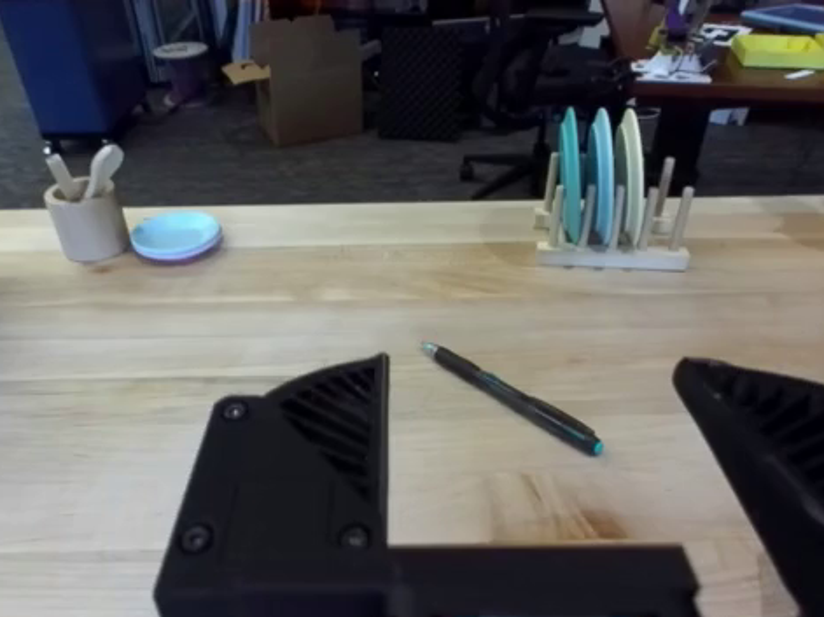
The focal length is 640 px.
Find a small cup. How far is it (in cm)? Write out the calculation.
Location: (90, 224)
Edge pixels: (56, 230), (121, 208)
Apparent size = √((121 - 56)² + (230 - 208)²) = 69 px
Real size ≈ 5.8 cm
Distance from the camera = focal length × real size / apparent size = 640 × 5.8 / 69 = 53.8 cm
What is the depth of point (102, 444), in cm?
39.6
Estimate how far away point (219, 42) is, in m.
4.023
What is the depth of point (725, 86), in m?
1.301
